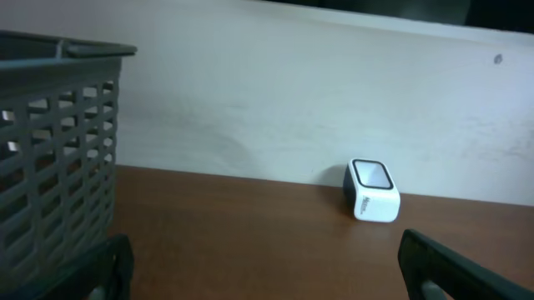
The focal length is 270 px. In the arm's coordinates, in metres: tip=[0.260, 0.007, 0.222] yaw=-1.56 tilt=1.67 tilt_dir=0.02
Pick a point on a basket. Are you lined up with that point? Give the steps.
Basket: at (60, 71)
Spot straight below the gripper: below the image
Offset right in the image: about -0.166 m
Offset up in the image: about 0.141 m
Image right, in the arm's axes = (cos(yaw), sin(yaw)) = (cos(-1.56), sin(-1.56)) = (0.011, -1.000)
Image up, in the arm's axes = (-sin(yaw), cos(yaw)) = (1.000, 0.011)
Move = offset right * image right + offset up * image up = -0.166 * (0.011, -1.000) + 0.141 * (1.000, 0.011) = (0.139, 0.168) m
New position = tip + move = (0.260, 0.007) + (0.139, 0.168) = (0.399, 0.175) m
Distance to move = sqrt(0.139^2 + 0.168^2) = 0.218 m
Lined up (within 0.02 m)? 0.218 >= 0.02, so no
